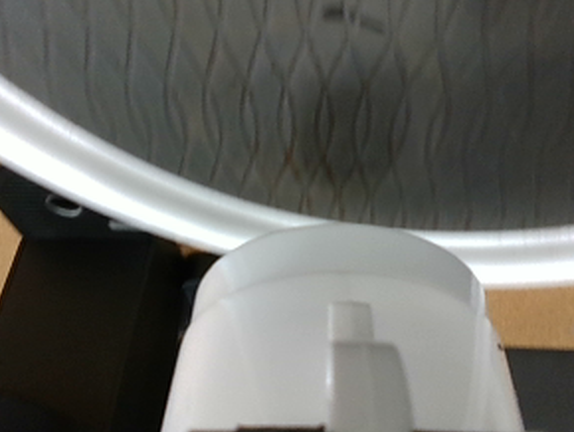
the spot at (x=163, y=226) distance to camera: 7 inches.
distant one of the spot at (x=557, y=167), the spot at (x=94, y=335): The spot at (x=94, y=335).
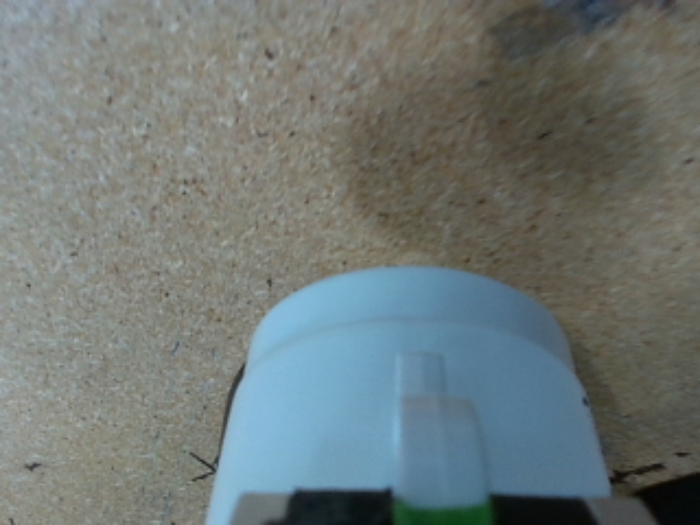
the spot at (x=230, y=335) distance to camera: 9 inches.
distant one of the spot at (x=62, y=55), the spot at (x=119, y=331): The spot at (x=119, y=331).
